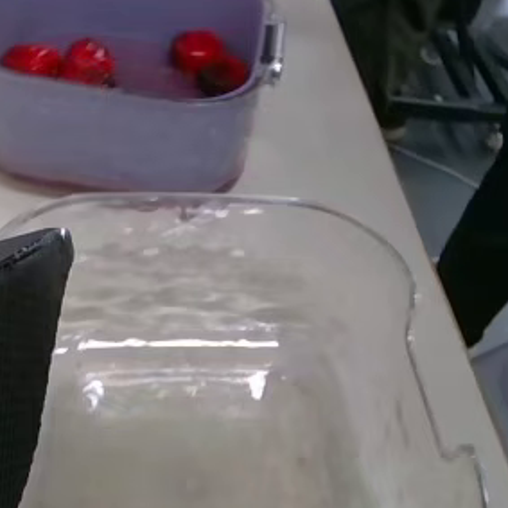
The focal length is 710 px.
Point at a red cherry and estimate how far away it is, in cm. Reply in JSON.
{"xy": [38, 60], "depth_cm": 38.4}
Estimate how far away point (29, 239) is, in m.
0.090
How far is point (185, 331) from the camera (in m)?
0.303
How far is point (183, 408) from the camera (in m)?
0.277
